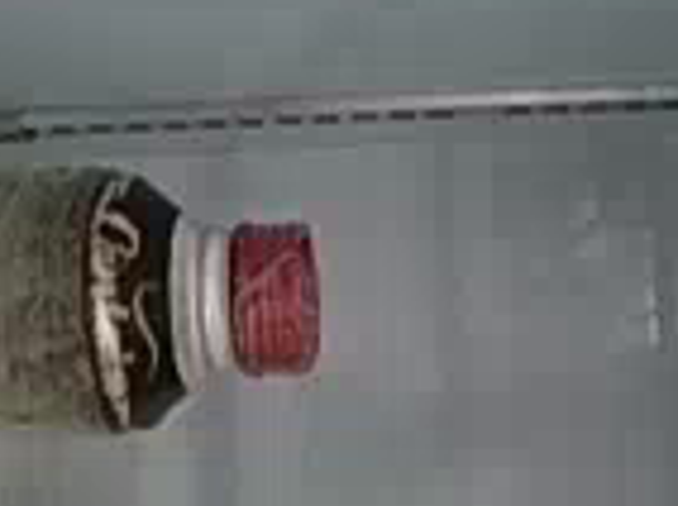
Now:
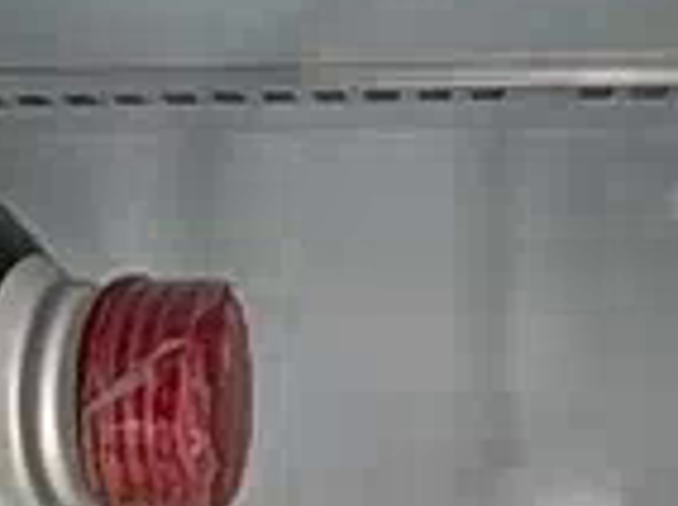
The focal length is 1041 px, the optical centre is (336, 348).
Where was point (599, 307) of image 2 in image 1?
[528, 271]
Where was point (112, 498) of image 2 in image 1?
[250, 358]
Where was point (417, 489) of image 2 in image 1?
[400, 414]
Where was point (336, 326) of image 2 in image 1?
[332, 295]
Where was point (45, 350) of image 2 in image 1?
[207, 259]
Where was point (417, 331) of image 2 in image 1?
[394, 295]
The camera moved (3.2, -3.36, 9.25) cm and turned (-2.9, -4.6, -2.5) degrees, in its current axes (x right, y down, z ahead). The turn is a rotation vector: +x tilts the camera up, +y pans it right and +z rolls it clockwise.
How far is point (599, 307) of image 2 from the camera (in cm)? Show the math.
Match in image 1: (528, 271)
Lens distortion: small
Corrected for the turn = (528, 271) rotated by (2.9, 4.6, 2.5) degrees = (622, 226)
Shift in y = 226 − 307 = -81 px
Pixels from centre = 226 − 348 = -122 px
Depth = (focal length × move down − pixels from centre × move ahead) / shift = (1041 × (-3.36) − (-122) × 9.25) / (-81) = (-3497.76 − (-1128.5)) / (-81) = -2369.26 / (-81) = 29.3 cm
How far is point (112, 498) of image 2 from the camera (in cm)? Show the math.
Match in image 1: (250, 358)
Lens distortion: small
Corrected for the turn = (250, 358) rotated by (2.9, 4.6, 2.5) degrees = (335, 303)
Shift in x = 335 − 112 = 223 px
Pixels from centre = 335 − 336 = -1 px
Depth = (focal length × move right − pixels from centre × move ahead) / shift = (1041 × 3.2 − (-1) × 9.25) / 223 = (3331.2 − (-9.25)) / 223 = 3340.45 / 223 = 15.0 cm
